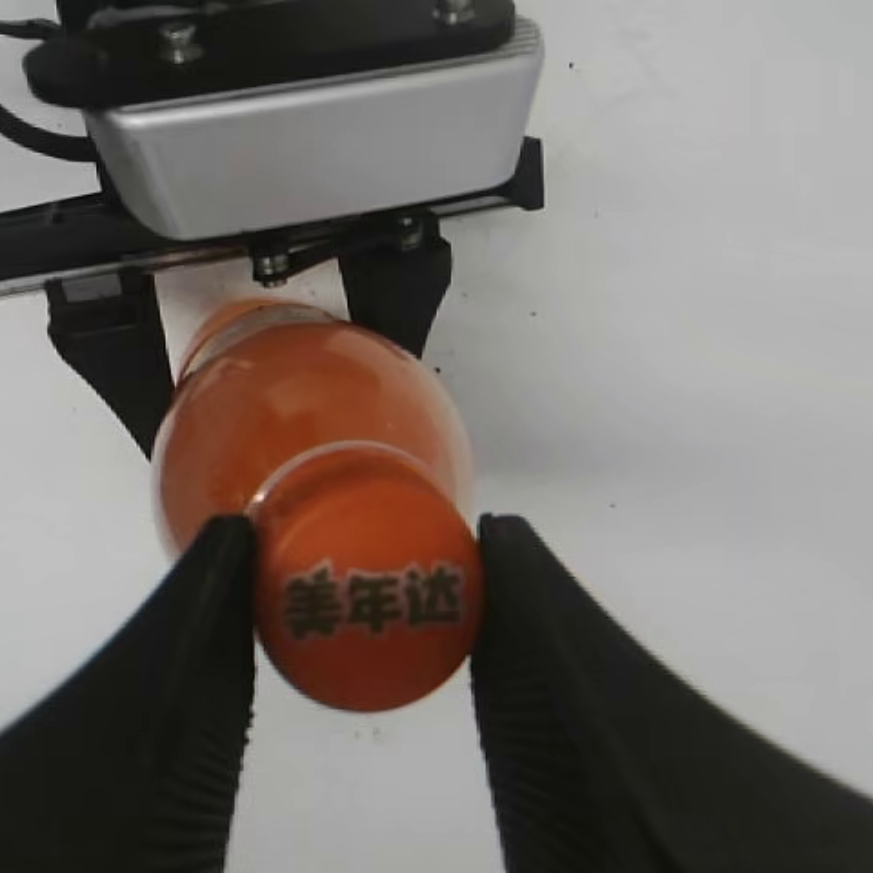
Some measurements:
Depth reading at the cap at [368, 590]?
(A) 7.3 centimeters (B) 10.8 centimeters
(B)
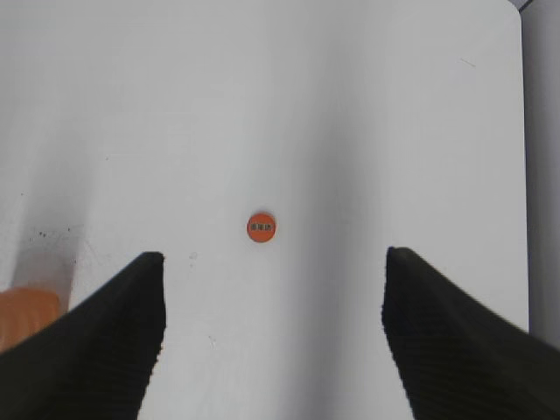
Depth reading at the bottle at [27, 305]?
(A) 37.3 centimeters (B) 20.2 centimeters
(A)
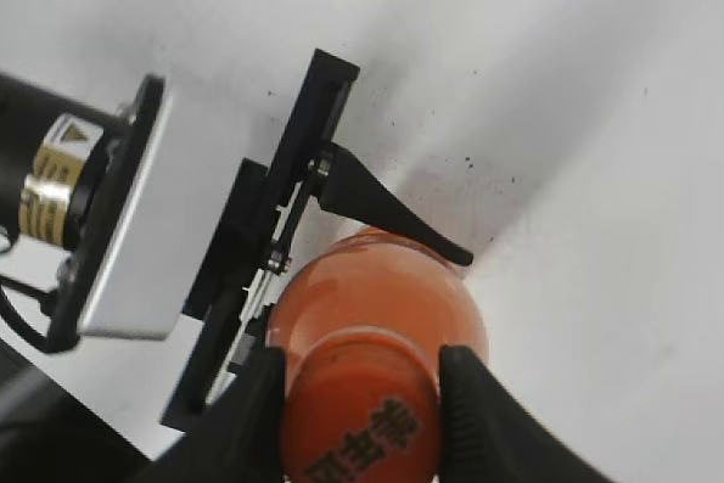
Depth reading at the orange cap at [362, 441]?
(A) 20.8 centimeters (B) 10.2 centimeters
(B)
